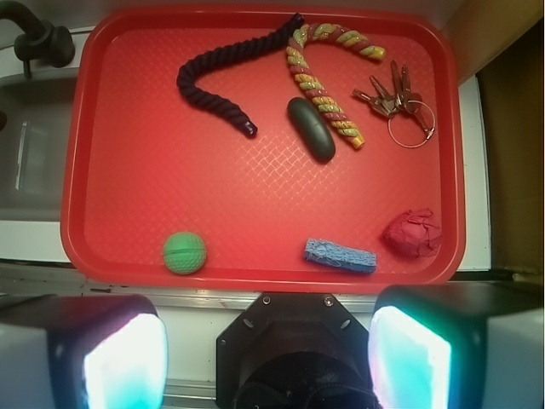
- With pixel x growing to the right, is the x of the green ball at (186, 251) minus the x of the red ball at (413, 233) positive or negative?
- negative
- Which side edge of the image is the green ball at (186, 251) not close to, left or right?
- right
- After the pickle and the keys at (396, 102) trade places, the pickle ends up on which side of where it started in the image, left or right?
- right
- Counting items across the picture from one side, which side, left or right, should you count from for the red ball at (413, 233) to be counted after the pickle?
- left
